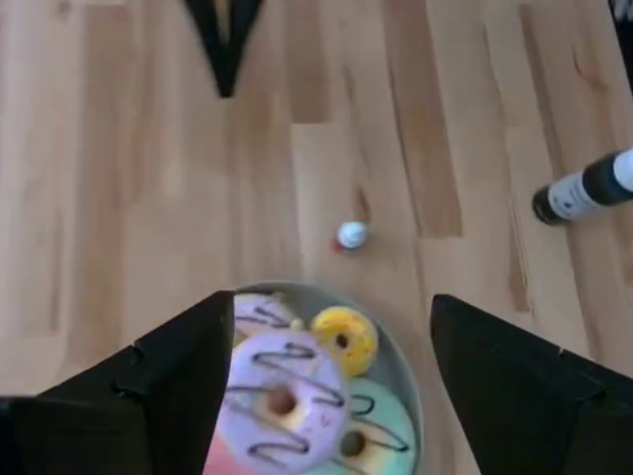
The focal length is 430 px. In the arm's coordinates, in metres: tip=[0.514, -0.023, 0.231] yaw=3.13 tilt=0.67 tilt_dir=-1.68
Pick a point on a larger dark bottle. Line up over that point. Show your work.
Larger dark bottle: pixel (602, 185)
Where the gripper would land: (302, 352)
Gap right in the picture ≈ 0.199 m
Gap up in the picture ≈ 0.106 m
Picture right, in the arm's axes = (cos(yaw), sin(yaw)) = (cos(3.13), sin(3.13)) = (-1.000, 0.012)
Picture up, in the arm's axes = (-sin(yaw), cos(yaw)) = (-0.012, -1.000)
Move = gap right · picture right + gap up · picture up = 0.199 · (-1.000, 0.012) + 0.106 · (-0.012, -1.000) = (-0.200, -0.104) m
Target = tip + move = (0.514, -0.023) + (-0.200, -0.104) = (0.314, -0.127) m
Length of the move = √((-0.200)² + (-0.104)²) = 0.225 m
Already lined up (within 0.02 m)? 0.225 ≥ 0.02, so no
